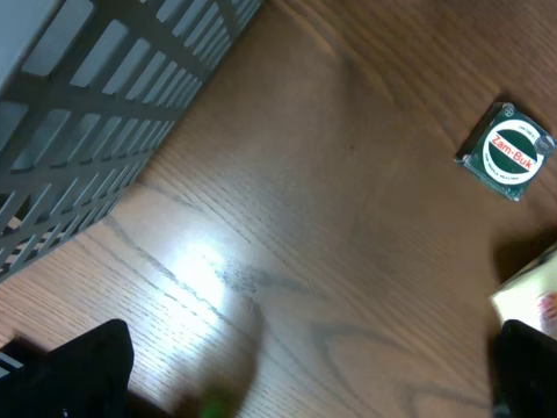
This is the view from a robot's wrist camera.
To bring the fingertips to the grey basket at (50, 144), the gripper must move 10.1 cm left, 3.1 cm up and 7.1 cm forward.
